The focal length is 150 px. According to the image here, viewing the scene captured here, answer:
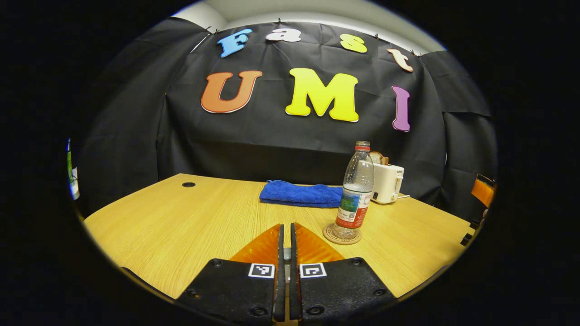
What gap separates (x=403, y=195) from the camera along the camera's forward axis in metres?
0.54

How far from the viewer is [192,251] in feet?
0.52

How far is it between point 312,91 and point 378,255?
2.284ft

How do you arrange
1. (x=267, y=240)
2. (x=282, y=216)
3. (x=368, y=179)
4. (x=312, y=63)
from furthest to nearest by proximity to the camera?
1. (x=312, y=63)
2. (x=282, y=216)
3. (x=368, y=179)
4. (x=267, y=240)

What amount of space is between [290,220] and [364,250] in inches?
7.61

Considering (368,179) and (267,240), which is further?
(368,179)

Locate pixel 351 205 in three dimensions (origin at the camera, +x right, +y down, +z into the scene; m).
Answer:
(0.114, 0.083, 0.232)

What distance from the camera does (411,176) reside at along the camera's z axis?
0.61 m

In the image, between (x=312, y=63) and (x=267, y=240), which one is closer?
(x=267, y=240)

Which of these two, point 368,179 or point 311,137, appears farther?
point 311,137

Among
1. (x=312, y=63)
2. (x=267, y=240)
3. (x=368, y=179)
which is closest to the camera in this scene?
(x=267, y=240)

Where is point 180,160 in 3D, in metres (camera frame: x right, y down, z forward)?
(-0.556, -0.026, 0.600)

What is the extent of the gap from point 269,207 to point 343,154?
41.6 centimetres

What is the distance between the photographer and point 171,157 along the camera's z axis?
588 millimetres

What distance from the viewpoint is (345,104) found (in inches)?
22.73

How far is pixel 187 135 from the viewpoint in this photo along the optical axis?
0.57 meters

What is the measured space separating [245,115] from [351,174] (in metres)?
0.53

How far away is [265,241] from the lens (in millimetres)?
107

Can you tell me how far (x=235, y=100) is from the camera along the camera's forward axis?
0.57 metres

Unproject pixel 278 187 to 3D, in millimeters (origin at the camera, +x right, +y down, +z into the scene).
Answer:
(-32, 90, 495)

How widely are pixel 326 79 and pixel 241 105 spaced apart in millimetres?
422

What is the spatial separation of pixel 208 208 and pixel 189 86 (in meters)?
0.73

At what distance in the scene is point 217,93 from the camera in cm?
56.5
